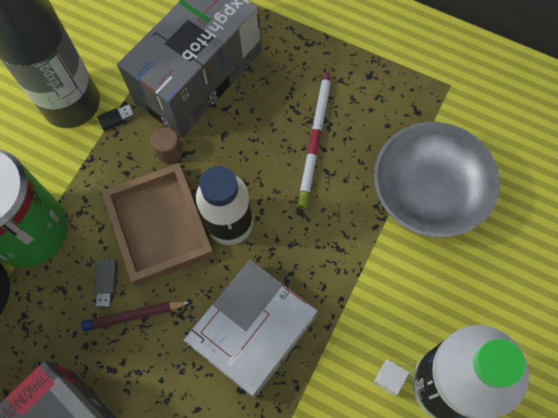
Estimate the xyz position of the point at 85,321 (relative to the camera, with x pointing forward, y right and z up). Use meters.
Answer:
(0.596, -0.169, -0.099)

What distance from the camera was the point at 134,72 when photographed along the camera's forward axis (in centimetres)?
60.5

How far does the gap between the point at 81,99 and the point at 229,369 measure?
288 millimetres

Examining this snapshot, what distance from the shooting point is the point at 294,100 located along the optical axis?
0.674 m

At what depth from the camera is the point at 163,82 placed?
0.601m

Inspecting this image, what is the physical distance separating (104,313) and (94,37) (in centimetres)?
29.2

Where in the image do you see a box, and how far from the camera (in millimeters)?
(192, 59), 608 millimeters

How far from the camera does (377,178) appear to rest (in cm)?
61.5

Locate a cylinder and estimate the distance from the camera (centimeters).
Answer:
[166,144], 62.7 centimeters

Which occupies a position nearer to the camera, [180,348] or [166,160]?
[180,348]

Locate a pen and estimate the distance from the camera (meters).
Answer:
[314, 142], 0.648 meters

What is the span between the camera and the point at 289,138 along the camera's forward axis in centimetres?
66.0

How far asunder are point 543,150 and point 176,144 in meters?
0.349

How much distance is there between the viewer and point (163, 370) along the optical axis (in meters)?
0.588

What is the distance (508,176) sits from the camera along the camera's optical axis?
2.105ft

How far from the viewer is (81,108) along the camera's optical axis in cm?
64.9

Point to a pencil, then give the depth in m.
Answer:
(130,315), 0.596 m

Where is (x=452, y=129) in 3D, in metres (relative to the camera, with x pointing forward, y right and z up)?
(0.629, 0.161, 0.074)

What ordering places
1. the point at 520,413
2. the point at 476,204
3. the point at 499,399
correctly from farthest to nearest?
the point at 476,204
the point at 520,413
the point at 499,399

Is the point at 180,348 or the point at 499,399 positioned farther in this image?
the point at 180,348

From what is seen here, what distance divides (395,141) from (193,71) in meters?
0.196
